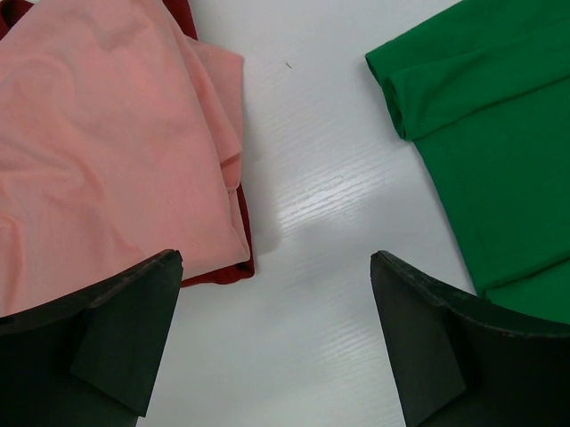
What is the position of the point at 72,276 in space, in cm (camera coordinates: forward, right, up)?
(24.8, -15.4, -4.1)

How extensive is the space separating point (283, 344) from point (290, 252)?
0.072m

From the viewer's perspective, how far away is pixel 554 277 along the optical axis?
22.4cm

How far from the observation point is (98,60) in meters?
0.223

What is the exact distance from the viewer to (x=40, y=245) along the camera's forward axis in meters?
0.256

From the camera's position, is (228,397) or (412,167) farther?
(228,397)

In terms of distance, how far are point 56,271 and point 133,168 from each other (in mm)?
98

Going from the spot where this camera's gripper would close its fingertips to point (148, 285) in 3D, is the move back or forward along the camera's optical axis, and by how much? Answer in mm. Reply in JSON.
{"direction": "back", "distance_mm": 33}

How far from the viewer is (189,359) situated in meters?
0.289

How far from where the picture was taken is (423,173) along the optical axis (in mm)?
242

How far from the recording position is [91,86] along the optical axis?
230 mm

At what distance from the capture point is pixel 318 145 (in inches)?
10.21

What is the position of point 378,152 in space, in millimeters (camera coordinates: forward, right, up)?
(249, 65, 47)

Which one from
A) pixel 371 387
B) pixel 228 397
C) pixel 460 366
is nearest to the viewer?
pixel 460 366

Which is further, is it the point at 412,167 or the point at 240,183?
the point at 240,183

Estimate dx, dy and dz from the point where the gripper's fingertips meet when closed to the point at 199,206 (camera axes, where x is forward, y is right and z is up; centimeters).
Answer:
(6.8, -4.9, 2.4)

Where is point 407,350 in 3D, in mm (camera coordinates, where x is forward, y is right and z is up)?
(104, 36, -39)

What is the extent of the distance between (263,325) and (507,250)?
0.597 feet

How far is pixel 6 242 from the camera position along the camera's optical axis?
265 millimetres

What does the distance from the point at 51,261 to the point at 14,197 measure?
58 millimetres

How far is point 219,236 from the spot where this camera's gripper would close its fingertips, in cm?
7.8

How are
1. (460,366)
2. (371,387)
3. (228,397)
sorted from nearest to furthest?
(460,366) < (371,387) < (228,397)

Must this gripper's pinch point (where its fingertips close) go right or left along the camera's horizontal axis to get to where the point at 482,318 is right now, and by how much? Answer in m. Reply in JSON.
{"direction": "right", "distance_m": 0.048}

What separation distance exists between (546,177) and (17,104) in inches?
14.41

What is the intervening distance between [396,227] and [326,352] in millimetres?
108

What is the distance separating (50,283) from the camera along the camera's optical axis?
254 mm
